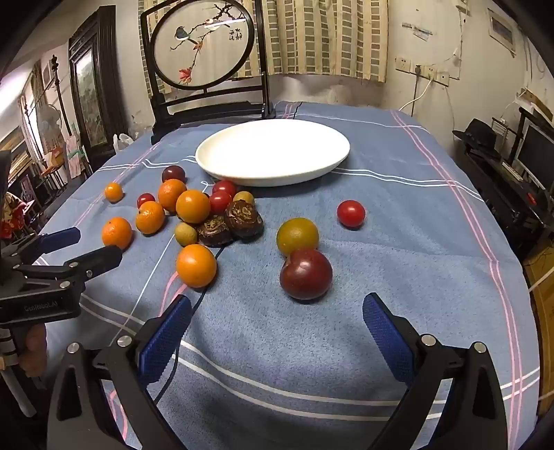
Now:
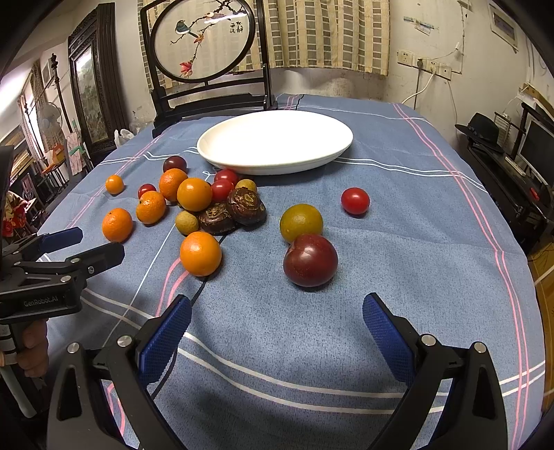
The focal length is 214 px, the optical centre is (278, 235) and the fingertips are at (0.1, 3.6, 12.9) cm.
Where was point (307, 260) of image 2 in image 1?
[302, 274]
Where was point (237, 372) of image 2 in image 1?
[235, 380]
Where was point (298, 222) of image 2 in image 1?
[294, 237]
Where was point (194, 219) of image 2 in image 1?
[193, 231]
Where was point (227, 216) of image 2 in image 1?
[225, 229]
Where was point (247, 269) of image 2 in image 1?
[245, 281]
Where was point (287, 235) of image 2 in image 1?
[283, 248]
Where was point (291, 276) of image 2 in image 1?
[287, 289]
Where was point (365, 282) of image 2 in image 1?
[359, 294]
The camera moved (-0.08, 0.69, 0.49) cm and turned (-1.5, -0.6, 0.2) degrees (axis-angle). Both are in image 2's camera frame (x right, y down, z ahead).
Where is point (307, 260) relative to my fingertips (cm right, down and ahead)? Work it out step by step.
In image 1: (302, 274)
Lens distortion: small
Without the rotation = (302, 274) rotated by (1.5, 0.6, -0.2) degrees = (304, 268)
Shift in y = 268 − 260 = 8 px, too small to triangulate
Depth by eye ≈ 14.7 cm
Right of the camera = (x − centre x) × depth / focal length = (307 − 278) × 14.7 / 214 = 2.0 cm
Down from the camera = (y − centre y) × depth / focal length = (260 − 235) × 14.7 / 214 = 1.7 cm
From the fingertips = (right, down, depth) − fingertips = (2.0, 1.7, 14.7) − (0.1, 3.6, 12.9) = (1.9, -1.9, 1.8) cm
Is that point where the fingertips would close? no
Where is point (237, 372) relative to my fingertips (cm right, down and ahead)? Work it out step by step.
In image 1: (235, 380)
Lens distortion: too large to triangulate
Depth by eye ≈ 12.2 cm
Right of the camera ≈ -2.8 cm
Down from the camera ≈ 9.3 cm
From the fingertips = (right, down, depth) − fingertips = (-2.8, 9.3, 12.2) − (0.1, 3.6, 12.9) = (-2.9, 5.7, -0.7) cm
Is that point where the fingertips would close? no
